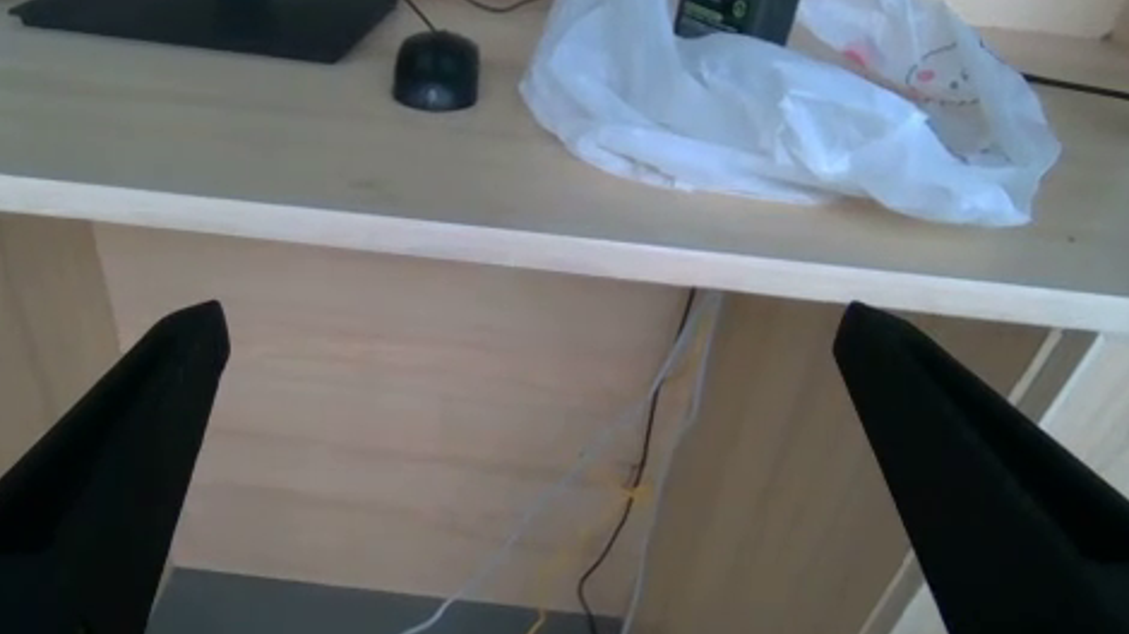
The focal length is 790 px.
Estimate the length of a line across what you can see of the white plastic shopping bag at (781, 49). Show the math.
Actual span: about 28.6 cm
Endpoints: (550, 20), (1021, 80)
Apparent span = sqrt((1021 - 550)^2 + (80 - 20)^2) = 475 px
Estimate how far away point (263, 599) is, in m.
1.243
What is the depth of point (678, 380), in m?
0.926
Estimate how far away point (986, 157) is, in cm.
40.1
